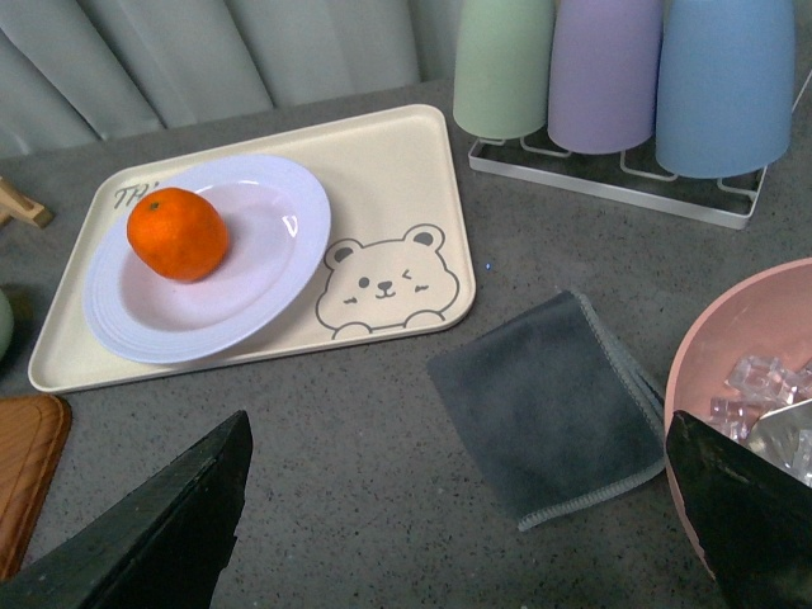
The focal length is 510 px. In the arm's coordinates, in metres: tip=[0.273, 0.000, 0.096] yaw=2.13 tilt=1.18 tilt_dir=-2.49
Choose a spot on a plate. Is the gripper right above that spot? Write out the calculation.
Plate: at (150, 317)
Where the gripper would land: (507, 592)
Error right in the image ≈ -0.270 m
Error up in the image ≈ 0.201 m
Image right, in the arm's axes = (cos(yaw), sin(yaw)) = (cos(2.13), sin(2.13)) = (-0.531, 0.848)
Image up, in the arm's axes = (-sin(yaw), cos(yaw)) = (-0.848, -0.531)
Move = error right * image right + error up * image up = -0.270 * (-0.531, 0.848) + 0.201 * (-0.848, -0.531) = (-0.027, -0.336) m
New position = tip + move = (0.273, 0.000) + (-0.027, -0.336) = (0.246, -0.336) m
Length of the move = sqrt((-0.027)^2 + (-0.336)^2) = 0.337 m
Lined up (within 0.02 m)? 0.337 >= 0.02, so no
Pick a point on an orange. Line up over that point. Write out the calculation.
Orange: at (175, 229)
Where the gripper would land: (507, 592)
Error right in the image ≈ -0.231 m
Error up in the image ≈ 0.249 m
Image right, in the arm's axes = (cos(yaw), sin(yaw)) = (cos(2.13), sin(2.13)) = (-0.531, 0.848)
Image up, in the arm's axes = (-sin(yaw), cos(yaw)) = (-0.848, -0.531)
Move = error right * image right + error up * image up = -0.231 * (-0.531, 0.848) + 0.249 * (-0.848, -0.531) = (-0.088, -0.328) m
New position = tip + move = (0.273, 0.000) + (-0.088, -0.328) = (0.185, -0.328) m
Length of the move = sqrt((-0.088)^2 + (-0.328)^2) = 0.340 m
Already lined up (within 0.02 m)? 0.340 >= 0.02, so no
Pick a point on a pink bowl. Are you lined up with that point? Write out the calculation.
Pink bowl: at (763, 316)
Where the gripper would land: (507, 592)
Error right in the image ≈ 0.150 m
Error up in the image ≈ 0.116 m
Image right, in the arm's axes = (cos(yaw), sin(yaw)) = (cos(2.13), sin(2.13)) = (-0.531, 0.848)
Image up, in the arm's axes = (-sin(yaw), cos(yaw)) = (-0.848, -0.531)
Move = error right * image right + error up * image up = 0.150 * (-0.531, 0.848) + 0.116 * (-0.848, -0.531) = (-0.178, 0.066) m
New position = tip + move = (0.273, 0.000) + (-0.178, 0.066) = (0.095, 0.066) m
Length of the move = sqrt((-0.178)^2 + 0.066^2) = 0.190 m
Lined up (within 0.02 m)? 0.190 >= 0.02, so no
